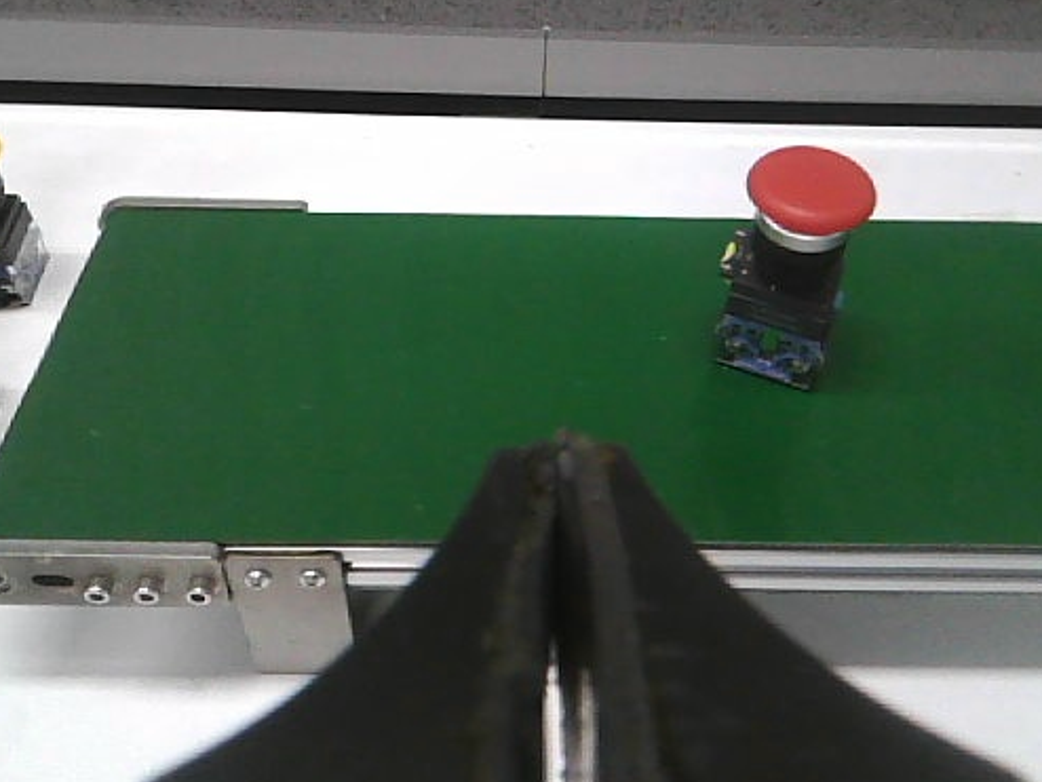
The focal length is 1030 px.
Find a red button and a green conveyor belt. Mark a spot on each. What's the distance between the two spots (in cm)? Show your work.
Red button: at (808, 188), depth ≈ 31.7 cm
Green conveyor belt: at (268, 378), depth ≈ 34.5 cm
Gap across the image ≈ 18.3 cm
Depth gap = 34.5 - 31.7 = 2.8 cm
Straight-line distance = √(gap across the image² + depth gap²) = √(18.3² + 2.8²) = 18.5 cm
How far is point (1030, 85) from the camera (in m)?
0.576
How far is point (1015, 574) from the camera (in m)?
0.310
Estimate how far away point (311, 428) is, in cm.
32.9
